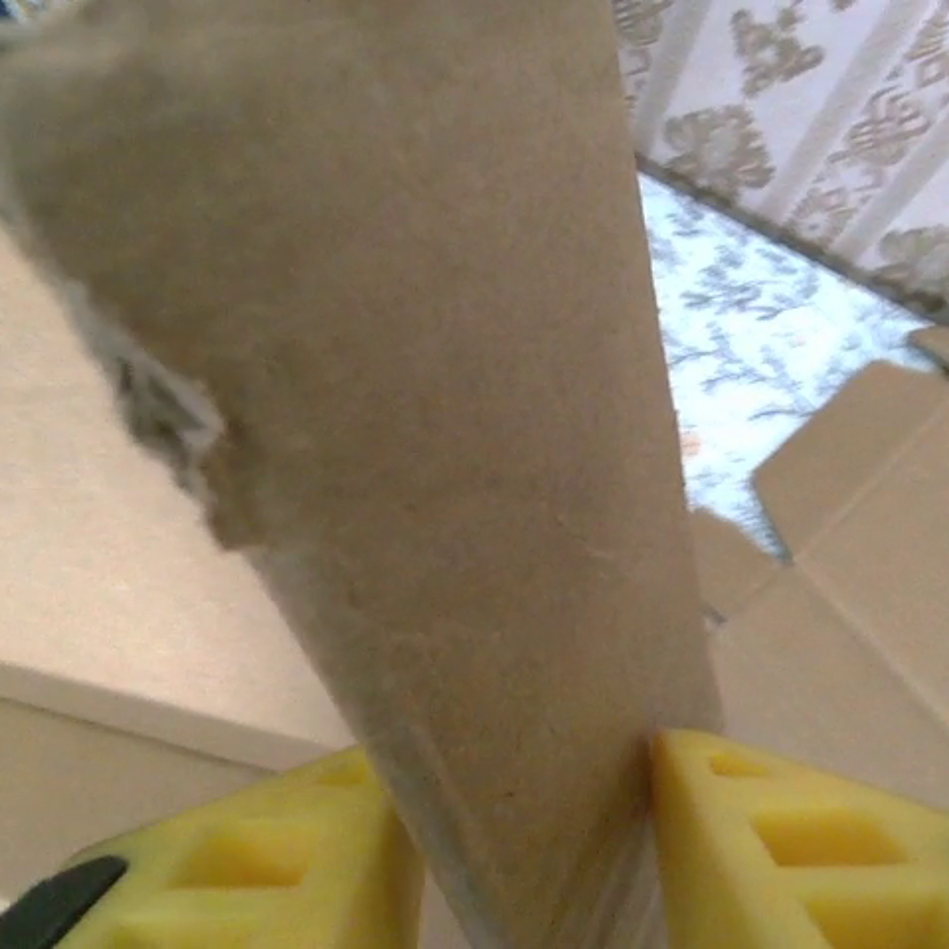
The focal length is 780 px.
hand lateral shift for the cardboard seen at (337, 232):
Left by 1.6 centimeters.
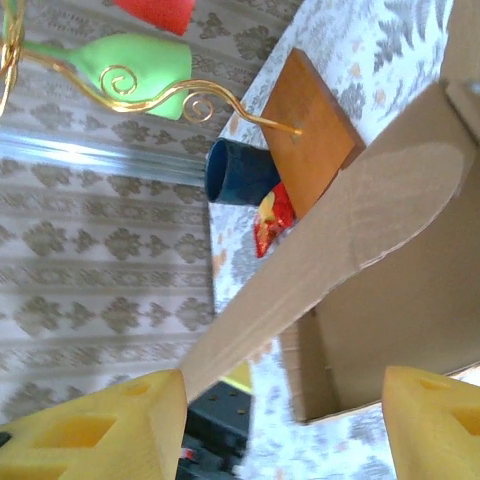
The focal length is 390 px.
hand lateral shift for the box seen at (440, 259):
Right by 12.3 centimeters.
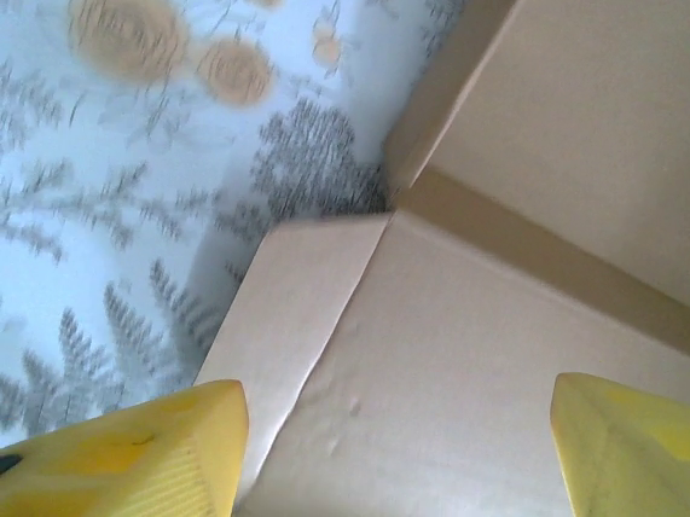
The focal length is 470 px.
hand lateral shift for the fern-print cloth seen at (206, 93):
Left by 8.0 centimeters.
